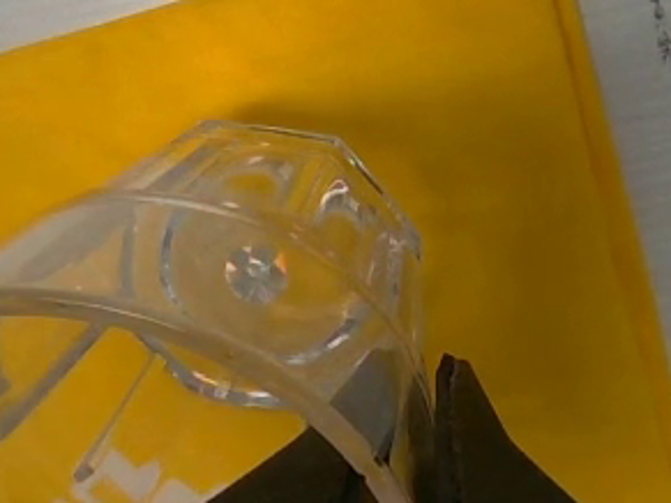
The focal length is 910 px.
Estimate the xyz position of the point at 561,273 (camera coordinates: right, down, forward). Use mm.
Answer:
(53, 5, 206)

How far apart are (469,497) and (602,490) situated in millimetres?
155

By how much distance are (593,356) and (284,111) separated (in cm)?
9.3

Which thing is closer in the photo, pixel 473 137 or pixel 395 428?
pixel 395 428

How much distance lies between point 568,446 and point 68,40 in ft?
0.498

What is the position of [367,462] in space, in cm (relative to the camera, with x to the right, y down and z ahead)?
(0.4, 2.4, 10.2)

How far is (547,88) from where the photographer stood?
0.191 metres

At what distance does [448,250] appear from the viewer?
209mm

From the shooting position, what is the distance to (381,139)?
20.1 centimetres

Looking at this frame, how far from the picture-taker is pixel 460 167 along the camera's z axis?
20.1 centimetres

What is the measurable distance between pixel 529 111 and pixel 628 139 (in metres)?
0.023

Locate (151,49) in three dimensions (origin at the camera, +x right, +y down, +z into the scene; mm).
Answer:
(-39, -44, 204)

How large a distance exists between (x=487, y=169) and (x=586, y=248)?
30 mm

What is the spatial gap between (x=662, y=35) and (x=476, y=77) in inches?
1.58

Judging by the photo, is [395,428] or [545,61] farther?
[545,61]

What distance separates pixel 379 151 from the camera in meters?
0.202

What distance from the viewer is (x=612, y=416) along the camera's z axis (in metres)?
0.218

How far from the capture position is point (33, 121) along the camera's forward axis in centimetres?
21.5

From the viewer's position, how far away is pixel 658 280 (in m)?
0.203

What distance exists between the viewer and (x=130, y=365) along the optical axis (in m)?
0.217

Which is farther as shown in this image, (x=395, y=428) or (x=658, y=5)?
(x=658, y=5)
